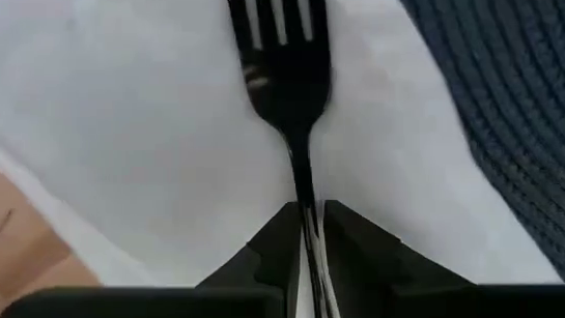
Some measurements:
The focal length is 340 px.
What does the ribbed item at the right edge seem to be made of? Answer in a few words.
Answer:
Woven or braided fabric
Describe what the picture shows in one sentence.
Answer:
A black fork lies on a white sheet between the dark jaws of a gripper, with a dark blue woven mat on the right and a bit of light brown surface at the lower left.
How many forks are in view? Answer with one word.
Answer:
One
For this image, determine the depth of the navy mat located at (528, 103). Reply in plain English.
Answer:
The range from the camera to the navy mat located at (528, 103) is 10.7 cm.
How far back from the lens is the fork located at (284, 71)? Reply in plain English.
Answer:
Measured from the camera, the fork located at (284, 71) is 9.9 cm away.
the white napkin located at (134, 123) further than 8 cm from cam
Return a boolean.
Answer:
true
